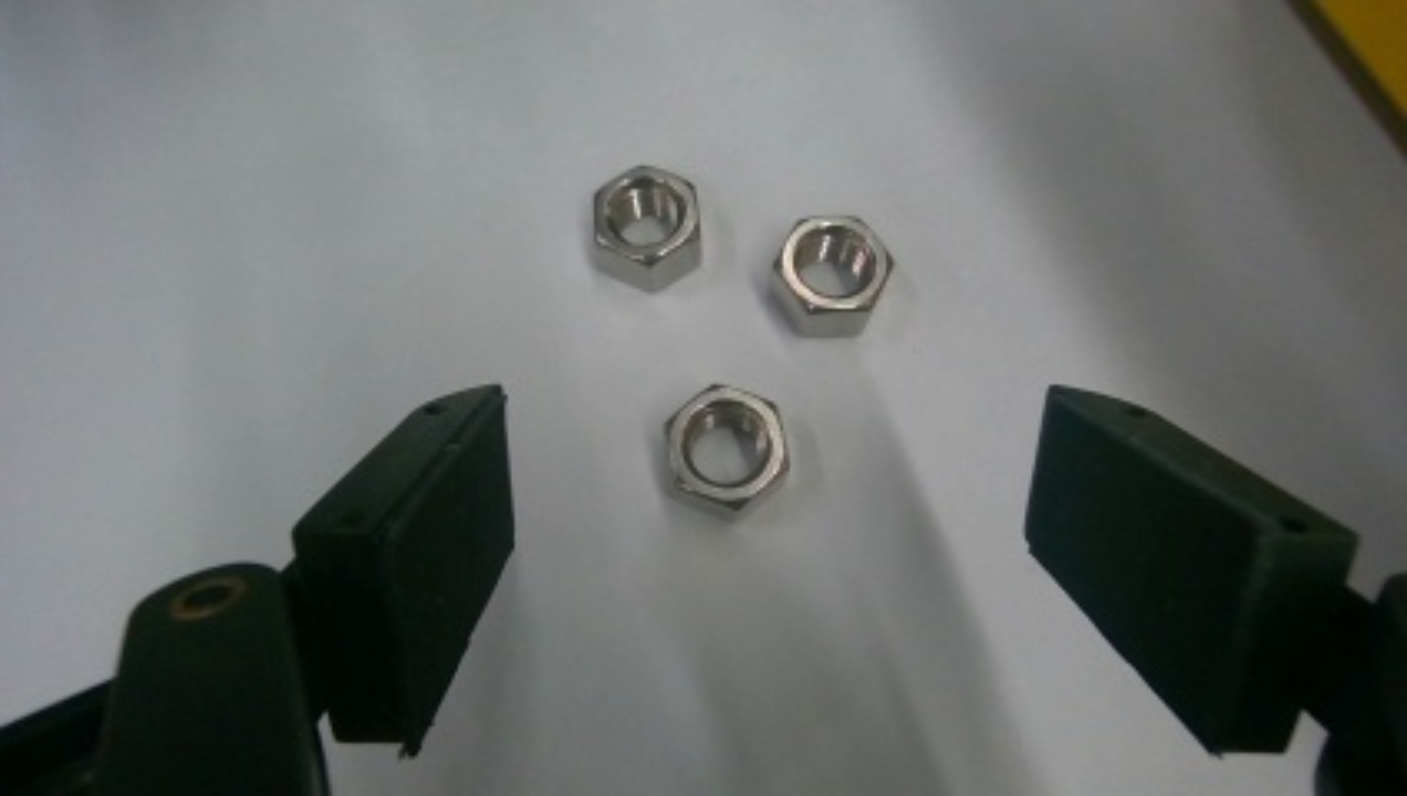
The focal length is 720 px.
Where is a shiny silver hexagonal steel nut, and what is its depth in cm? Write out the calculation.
Pixel: (648, 200)
Opposite edges: (648, 167), (648, 290)
Span in pixels = 290 - 167 = 123 px
Physical span ≈ 2.4 cm
Distance from the camera = focal length * physical span / span in pixels = 720 * 2.4 / 123 = 14.0 cm
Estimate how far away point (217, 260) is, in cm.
15.1
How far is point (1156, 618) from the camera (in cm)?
7.6
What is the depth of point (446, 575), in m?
0.076
